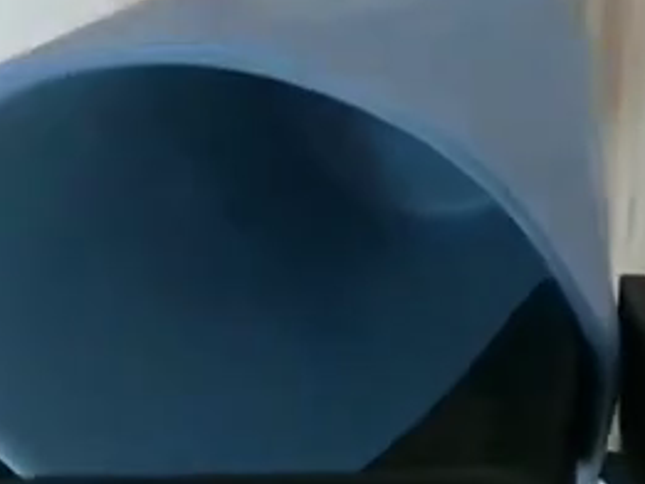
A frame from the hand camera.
For the surface at column 65, row 423 versus the dusty blue mug seen at column 253, row 258, closer to the camera is the surface at column 65, row 423.
For the surface at column 359, row 132 versus the surface at column 70, row 359, closer to the camera is the surface at column 70, row 359.
For the surface at column 411, row 379 versus the surface at column 554, row 369, closer to the camera is the surface at column 554, row 369.
For the surface at column 413, row 235 versus the surface at column 35, row 196, closer to the camera is the surface at column 35, row 196.
